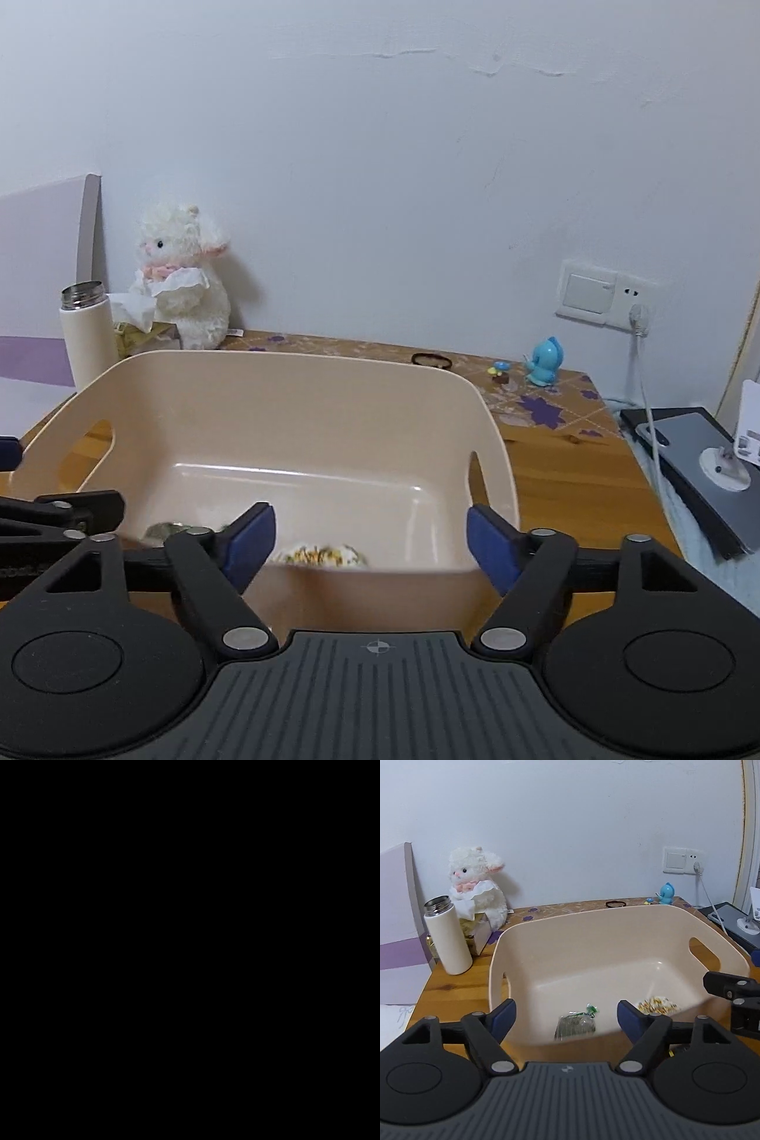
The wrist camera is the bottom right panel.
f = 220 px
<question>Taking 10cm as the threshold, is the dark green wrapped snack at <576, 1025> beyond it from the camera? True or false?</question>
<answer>true</answer>
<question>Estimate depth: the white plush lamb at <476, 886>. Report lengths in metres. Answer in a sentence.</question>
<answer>The white plush lamb at <476, 886> appears at a camera distance of 0.478m.</answer>
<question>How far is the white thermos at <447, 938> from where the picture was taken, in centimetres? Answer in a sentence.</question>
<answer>Looking through the camera, the white thermos at <447, 938> is about 35.9cm away.</answer>
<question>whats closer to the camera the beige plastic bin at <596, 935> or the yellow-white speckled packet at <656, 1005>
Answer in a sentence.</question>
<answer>Looking at the beige plastic bin at <596, 935> and the yellow-white speckled packet at <656, 1005>, the camera sits closer to the yellow-white speckled packet.</answer>
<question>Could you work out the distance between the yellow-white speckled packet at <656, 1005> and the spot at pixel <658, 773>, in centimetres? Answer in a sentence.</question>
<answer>Measured point to point, the yellow-white speckled packet at <656, 1005> and the spot at pixel <658, 773> are 64.4cm apart.</answer>
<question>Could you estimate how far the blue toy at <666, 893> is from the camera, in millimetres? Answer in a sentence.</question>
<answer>The blue toy at <666, 893> is at a depth of 598mm.</answer>
